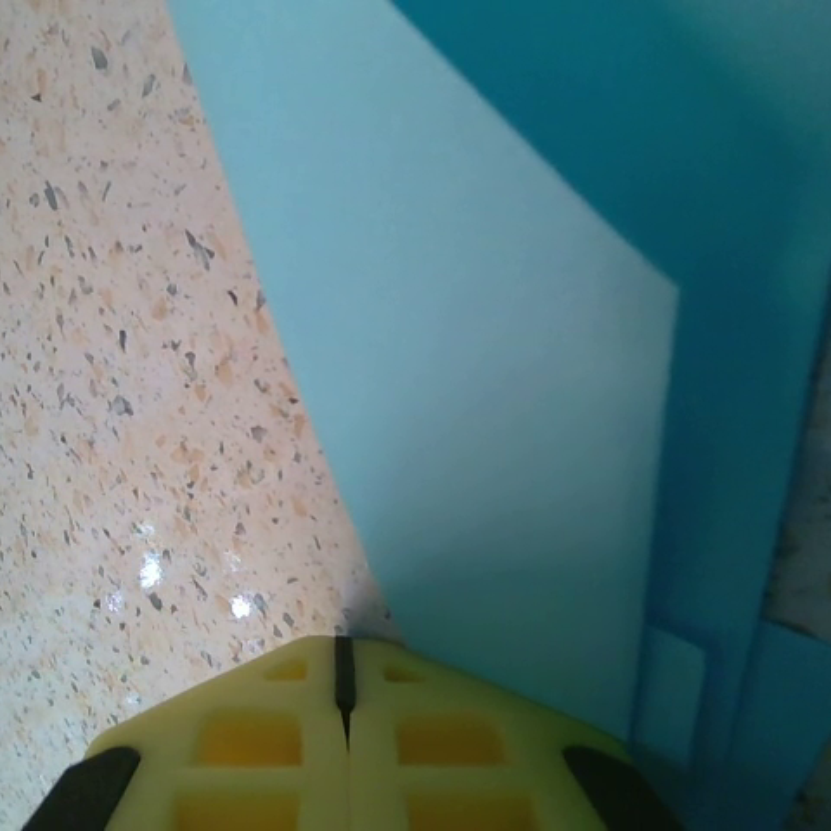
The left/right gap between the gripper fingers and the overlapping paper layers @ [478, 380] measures 1.2 cm to the right.
